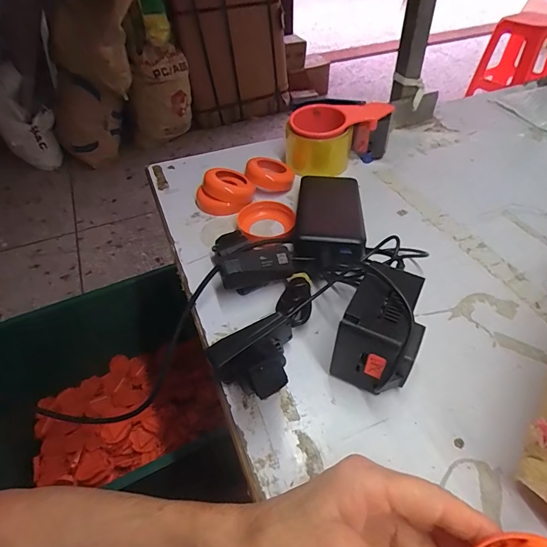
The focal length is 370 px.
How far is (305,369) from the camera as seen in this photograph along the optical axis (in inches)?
12.53

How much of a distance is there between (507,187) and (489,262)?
15.8 cm

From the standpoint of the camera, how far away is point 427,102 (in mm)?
621

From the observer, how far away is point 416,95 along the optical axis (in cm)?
59.0

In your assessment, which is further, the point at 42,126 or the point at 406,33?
the point at 42,126

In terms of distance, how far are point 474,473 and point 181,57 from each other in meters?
2.50

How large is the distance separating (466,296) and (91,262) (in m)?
1.55

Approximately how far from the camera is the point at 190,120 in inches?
94.20

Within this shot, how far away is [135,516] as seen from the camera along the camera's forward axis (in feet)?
0.78

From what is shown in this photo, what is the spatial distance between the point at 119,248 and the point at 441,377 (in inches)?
62.99

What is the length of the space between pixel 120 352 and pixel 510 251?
102.5 centimetres

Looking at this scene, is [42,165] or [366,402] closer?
[366,402]

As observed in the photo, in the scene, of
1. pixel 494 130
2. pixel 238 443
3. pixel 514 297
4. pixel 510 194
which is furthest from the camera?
pixel 494 130

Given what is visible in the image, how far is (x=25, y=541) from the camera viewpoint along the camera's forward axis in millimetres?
250

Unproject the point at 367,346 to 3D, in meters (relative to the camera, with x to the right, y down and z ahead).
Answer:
(0.066, 0.052, 0.265)

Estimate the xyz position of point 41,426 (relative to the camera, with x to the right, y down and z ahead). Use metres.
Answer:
(-0.641, 0.423, 1.033)

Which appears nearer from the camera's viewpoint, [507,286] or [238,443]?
[238,443]

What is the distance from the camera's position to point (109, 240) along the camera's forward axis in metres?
1.70

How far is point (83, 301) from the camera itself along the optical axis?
960mm

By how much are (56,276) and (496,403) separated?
5.371 feet

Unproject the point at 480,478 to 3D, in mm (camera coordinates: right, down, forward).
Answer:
(142, 141, 257)

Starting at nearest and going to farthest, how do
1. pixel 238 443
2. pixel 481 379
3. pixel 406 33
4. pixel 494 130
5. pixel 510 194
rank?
1. pixel 238 443
2. pixel 481 379
3. pixel 510 194
4. pixel 406 33
5. pixel 494 130

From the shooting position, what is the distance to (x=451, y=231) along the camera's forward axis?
1.443ft
